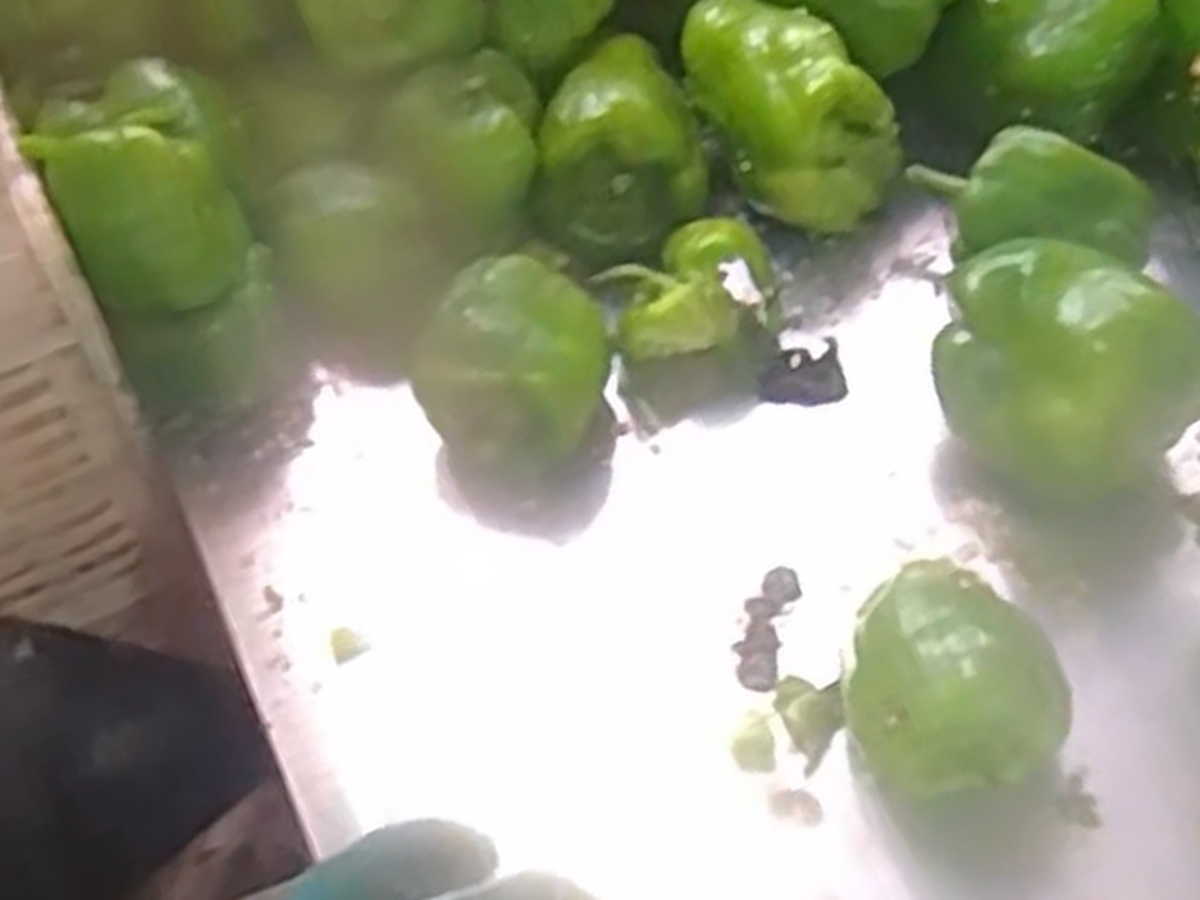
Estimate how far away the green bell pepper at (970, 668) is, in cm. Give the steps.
Edge pixels: (932, 560), (932, 803)
Physical size ≈ 8.5 cm
Apparent size = 803 - 560 = 243 px
Focal length ≈ 1490 px
Distance = focal length * physical size / apparent size = 1490 * 8.5 / 243 = 52.1 cm
